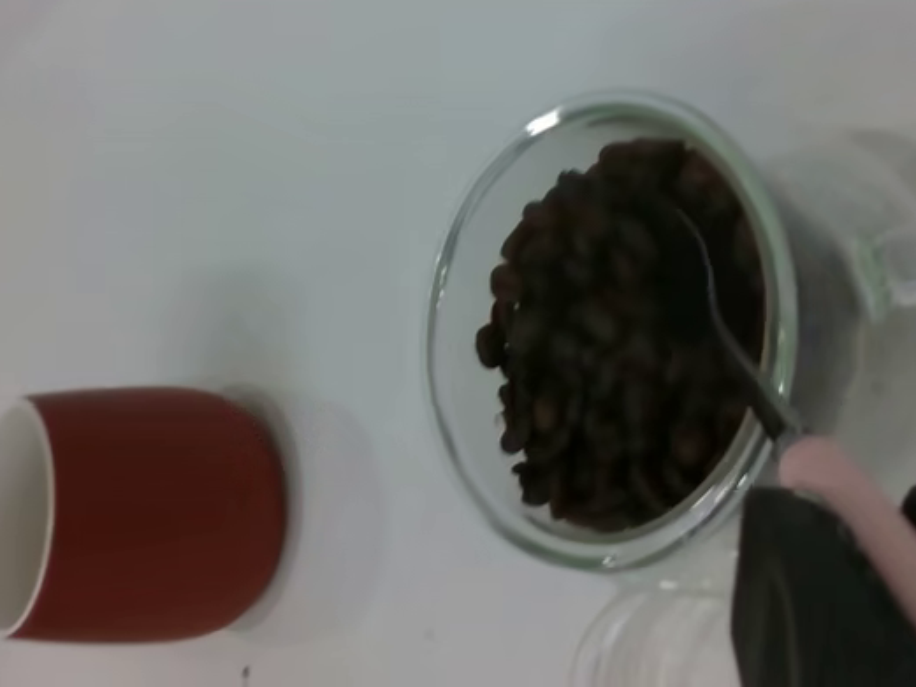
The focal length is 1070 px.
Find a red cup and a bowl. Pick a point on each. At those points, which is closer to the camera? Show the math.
Red cup: at (129, 510), depth ≈ 35.0 cm
Bowl: at (465, 283), depth ≈ 23.9 cm
Comparison: 23.9 < 35.0
Answer: bowl
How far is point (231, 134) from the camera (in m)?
0.460
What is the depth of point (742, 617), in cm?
12.7
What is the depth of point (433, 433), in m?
0.340
